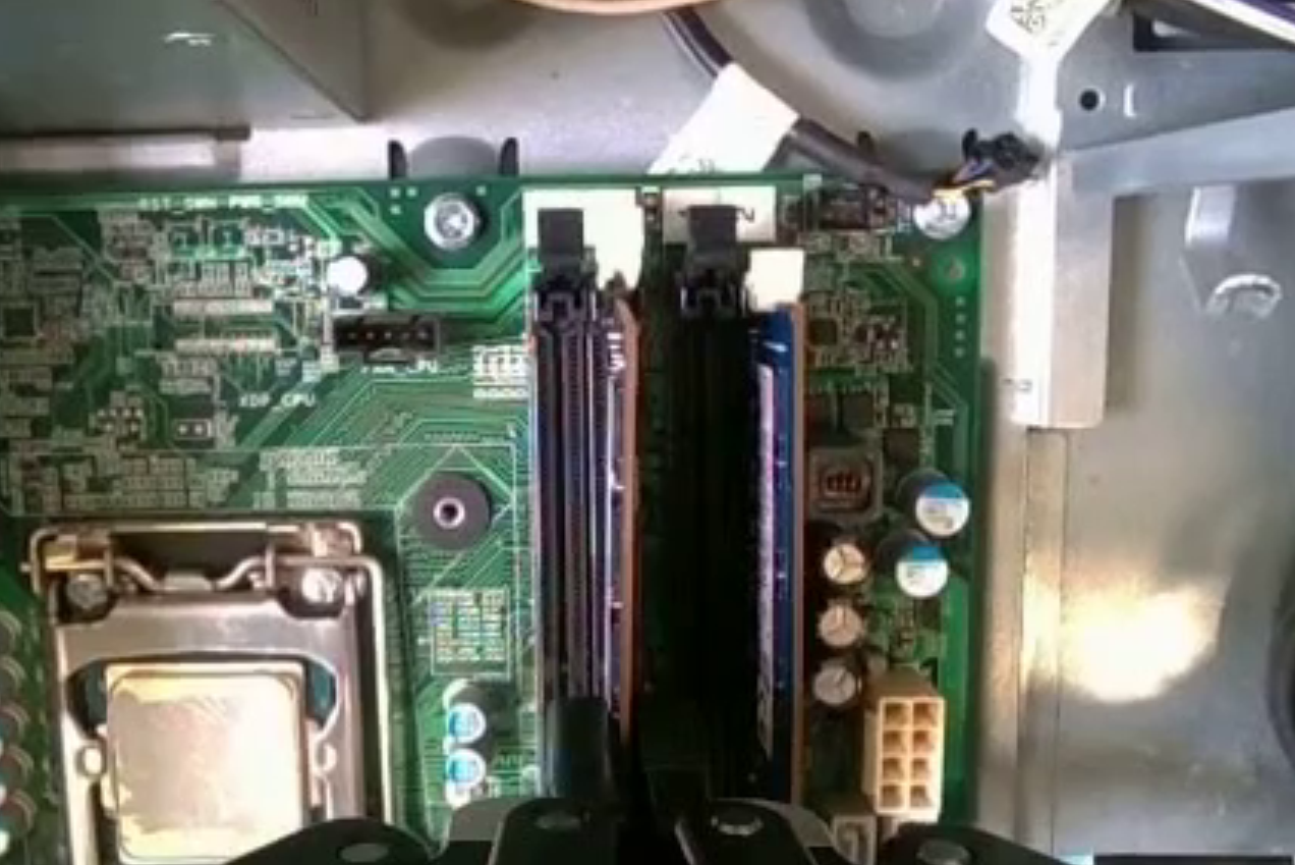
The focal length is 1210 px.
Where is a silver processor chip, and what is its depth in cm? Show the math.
Pixel: (206, 787)
Edges: (107, 767), (305, 762)
Size in pixels = √((305 − 107)² + (767 − 762)²) = 198 px
Physical size ≈ 3.0 cm
Distance = focal length × physical size ÷ size in pixels = 1210 × 3.0 ÷ 198 = 18.3 cm
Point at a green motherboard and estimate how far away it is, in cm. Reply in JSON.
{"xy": [22, 551], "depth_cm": 18.4}
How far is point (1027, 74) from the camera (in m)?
0.183
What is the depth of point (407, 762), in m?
0.189
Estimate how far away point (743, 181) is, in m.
0.178
